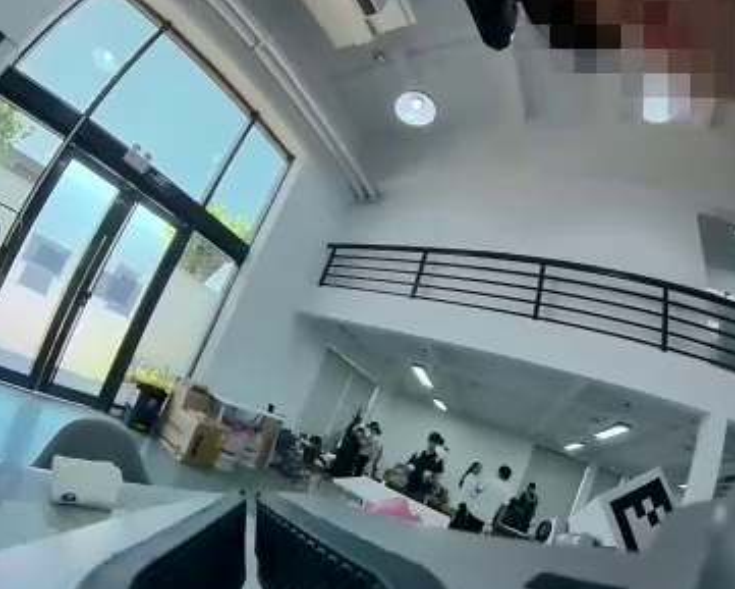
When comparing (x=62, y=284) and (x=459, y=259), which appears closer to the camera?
(x=62, y=284)

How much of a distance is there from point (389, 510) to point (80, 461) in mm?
614

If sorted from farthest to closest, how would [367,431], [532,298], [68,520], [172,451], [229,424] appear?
1. [367,431]
2. [532,298]
3. [229,424]
4. [172,451]
5. [68,520]

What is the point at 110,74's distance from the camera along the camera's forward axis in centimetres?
212.4

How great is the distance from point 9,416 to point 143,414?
154.7 cm

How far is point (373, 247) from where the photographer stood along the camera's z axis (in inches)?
192.56

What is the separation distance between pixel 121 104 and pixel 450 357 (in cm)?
523.1

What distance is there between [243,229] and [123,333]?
7.065ft

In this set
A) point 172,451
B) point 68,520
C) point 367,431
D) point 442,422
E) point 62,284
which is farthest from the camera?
point 442,422

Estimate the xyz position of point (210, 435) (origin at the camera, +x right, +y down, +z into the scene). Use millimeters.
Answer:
(-1522, 1443, 2613)

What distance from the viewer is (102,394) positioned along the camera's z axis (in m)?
2.35

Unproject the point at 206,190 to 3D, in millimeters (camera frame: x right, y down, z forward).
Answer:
(-1887, -1367, 3403)

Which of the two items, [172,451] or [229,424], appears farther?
[229,424]

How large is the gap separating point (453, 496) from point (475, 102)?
661.3cm

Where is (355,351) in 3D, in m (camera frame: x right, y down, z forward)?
(-0.202, 1.068, 5.863)

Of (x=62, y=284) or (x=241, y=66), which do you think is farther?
(x=241, y=66)

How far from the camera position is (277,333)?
4.34 m

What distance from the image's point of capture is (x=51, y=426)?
139.2 cm

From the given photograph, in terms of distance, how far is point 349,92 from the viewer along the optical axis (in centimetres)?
473.9

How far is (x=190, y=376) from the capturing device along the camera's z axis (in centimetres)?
336.7

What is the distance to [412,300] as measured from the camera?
427.3 centimetres

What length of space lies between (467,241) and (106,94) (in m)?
4.58

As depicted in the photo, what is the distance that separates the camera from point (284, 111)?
4059mm
